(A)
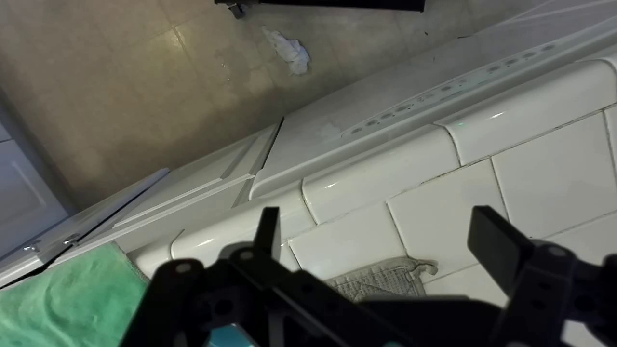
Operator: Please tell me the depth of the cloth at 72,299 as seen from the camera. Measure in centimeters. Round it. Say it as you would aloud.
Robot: Thirty-nine centimetres
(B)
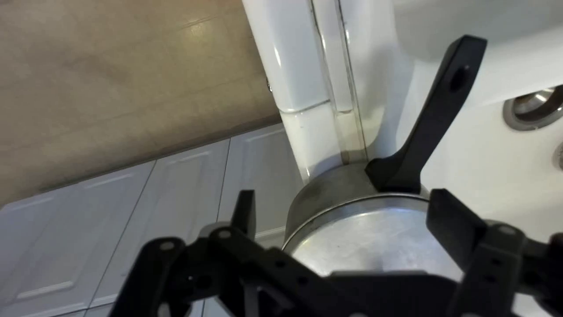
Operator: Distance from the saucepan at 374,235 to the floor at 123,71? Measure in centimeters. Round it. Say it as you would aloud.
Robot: One hundred twenty-one centimetres
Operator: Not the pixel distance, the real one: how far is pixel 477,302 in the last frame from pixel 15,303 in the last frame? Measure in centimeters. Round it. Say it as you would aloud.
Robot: One hundred eleven centimetres
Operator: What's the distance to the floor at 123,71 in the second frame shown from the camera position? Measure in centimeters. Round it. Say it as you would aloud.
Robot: One hundred eighteen centimetres
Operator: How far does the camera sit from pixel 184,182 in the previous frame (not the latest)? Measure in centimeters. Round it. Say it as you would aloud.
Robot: Eighty-four centimetres
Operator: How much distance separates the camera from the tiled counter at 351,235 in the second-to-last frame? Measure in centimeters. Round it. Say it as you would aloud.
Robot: Thirty-seven centimetres
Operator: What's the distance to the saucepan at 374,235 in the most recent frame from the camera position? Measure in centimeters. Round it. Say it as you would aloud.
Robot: Twenty-three centimetres
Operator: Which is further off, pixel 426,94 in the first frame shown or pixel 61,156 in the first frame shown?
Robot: Pixel 61,156 in the first frame shown
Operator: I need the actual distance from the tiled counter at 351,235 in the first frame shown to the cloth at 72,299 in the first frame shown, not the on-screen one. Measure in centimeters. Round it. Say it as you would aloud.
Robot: Thirty-one centimetres
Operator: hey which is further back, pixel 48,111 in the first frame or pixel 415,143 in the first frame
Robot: Pixel 48,111 in the first frame
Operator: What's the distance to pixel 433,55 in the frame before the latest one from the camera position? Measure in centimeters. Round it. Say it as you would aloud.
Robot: Ninety-eight centimetres
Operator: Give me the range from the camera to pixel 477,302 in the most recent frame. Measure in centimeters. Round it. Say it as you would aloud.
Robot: Seven centimetres
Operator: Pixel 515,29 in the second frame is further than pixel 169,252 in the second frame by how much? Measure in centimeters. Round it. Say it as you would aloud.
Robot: Fifteen centimetres
